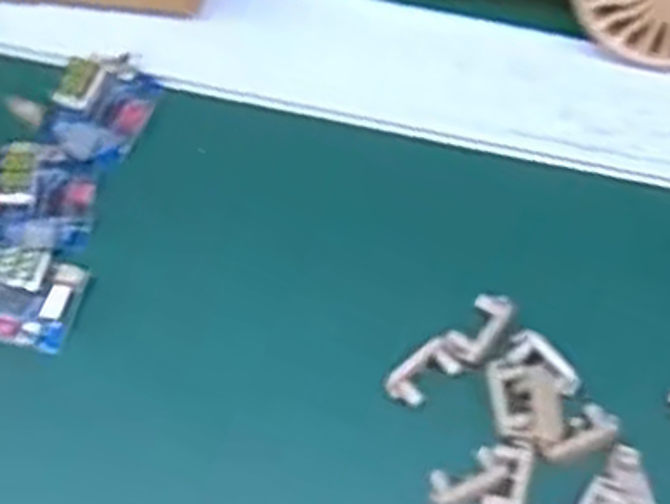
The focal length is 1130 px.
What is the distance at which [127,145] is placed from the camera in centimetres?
31.4

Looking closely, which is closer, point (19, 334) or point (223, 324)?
point (19, 334)

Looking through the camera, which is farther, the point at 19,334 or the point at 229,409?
the point at 229,409

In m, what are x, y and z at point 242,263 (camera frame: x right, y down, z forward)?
(-0.026, 0.003, 0.327)

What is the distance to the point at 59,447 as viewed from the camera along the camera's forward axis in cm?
31.6

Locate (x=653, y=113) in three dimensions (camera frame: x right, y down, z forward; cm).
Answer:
(8.9, -3.9, 31.0)

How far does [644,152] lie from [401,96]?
70mm

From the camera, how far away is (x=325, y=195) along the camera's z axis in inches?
12.96

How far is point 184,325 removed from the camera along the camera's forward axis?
32.5 cm

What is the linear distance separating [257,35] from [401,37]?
0.042 metres

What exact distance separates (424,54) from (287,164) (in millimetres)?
50

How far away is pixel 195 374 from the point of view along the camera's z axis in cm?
32.7

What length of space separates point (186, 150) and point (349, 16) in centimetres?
6.3

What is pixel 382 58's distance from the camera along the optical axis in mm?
325

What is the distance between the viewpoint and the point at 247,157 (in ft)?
1.058

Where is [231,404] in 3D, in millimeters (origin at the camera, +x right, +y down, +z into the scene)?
(-29, 43, 330)

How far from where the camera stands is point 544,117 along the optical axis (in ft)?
1.021

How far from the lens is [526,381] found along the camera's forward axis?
272mm

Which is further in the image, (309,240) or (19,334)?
(309,240)

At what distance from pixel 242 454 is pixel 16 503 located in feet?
0.201
